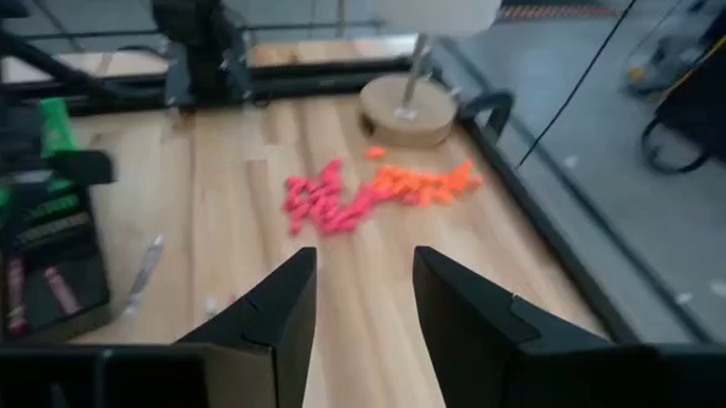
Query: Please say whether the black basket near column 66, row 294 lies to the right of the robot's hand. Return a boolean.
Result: false
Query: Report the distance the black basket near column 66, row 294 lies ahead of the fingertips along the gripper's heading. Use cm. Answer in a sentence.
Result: It's 22.6 centimeters.
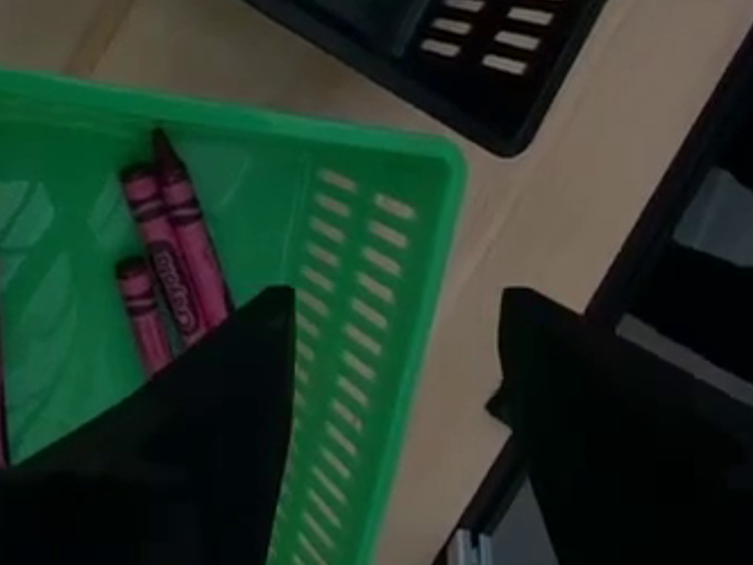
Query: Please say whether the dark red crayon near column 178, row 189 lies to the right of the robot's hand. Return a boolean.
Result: false
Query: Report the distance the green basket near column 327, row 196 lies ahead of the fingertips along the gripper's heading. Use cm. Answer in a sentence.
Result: It's 9.5 centimeters.
